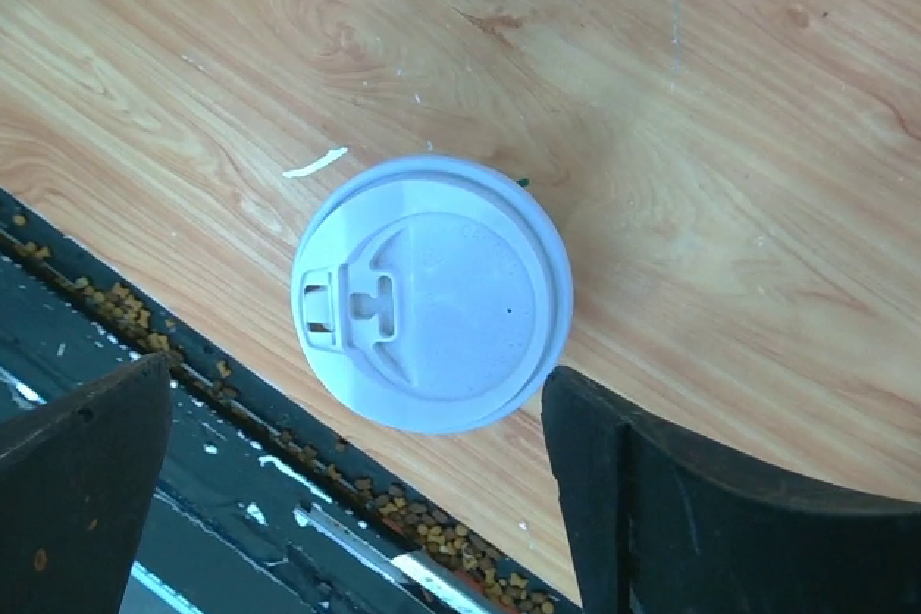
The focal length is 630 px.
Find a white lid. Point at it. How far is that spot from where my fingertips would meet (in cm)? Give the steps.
Where the fingertips would meet: pixel (354, 371), depth ≈ 14.9 cm
White lid: pixel (431, 272), depth ≈ 18.6 cm
Forward = object depth - fingertip depth = 18.6 - 14.9 = 3.7 cm
Right of the fingertips ≈ 2.1 cm
Down from the fingertips ≈ -2.5 cm
Straight-line distance = √(forward² + right² + down²) = √(3.7² + 2.1² + (-2.5)²) = 4.9 cm
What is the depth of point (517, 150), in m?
0.272
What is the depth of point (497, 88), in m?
0.268
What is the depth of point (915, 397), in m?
0.252
